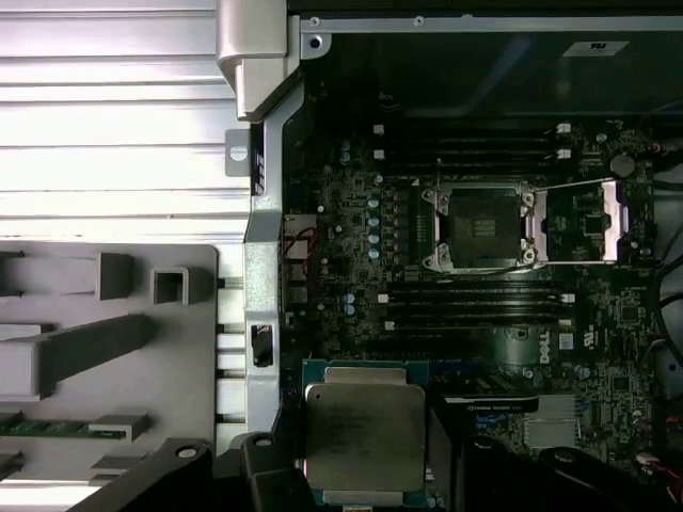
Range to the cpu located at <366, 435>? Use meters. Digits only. 0.147
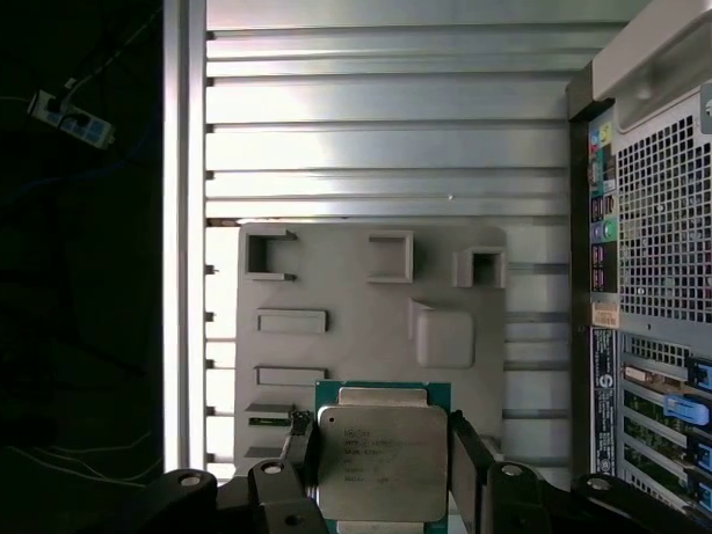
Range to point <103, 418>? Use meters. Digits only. 1.222
